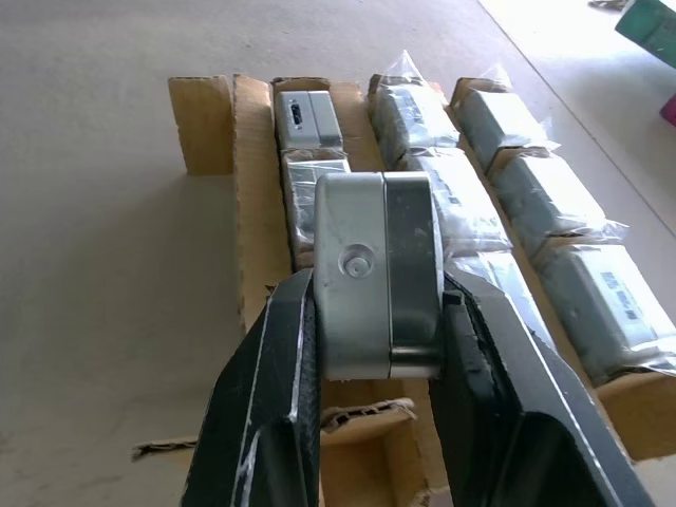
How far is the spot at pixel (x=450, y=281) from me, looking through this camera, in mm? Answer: Approx. 84 mm.
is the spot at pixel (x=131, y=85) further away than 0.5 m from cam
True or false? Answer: False.
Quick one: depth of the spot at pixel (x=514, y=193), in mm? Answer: Approx. 167 mm.
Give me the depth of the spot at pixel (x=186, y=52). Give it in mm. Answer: Approx. 267 mm.
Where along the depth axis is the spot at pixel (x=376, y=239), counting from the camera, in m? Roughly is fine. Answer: Approx. 0.08 m.
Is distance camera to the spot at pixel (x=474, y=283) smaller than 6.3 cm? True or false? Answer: False.
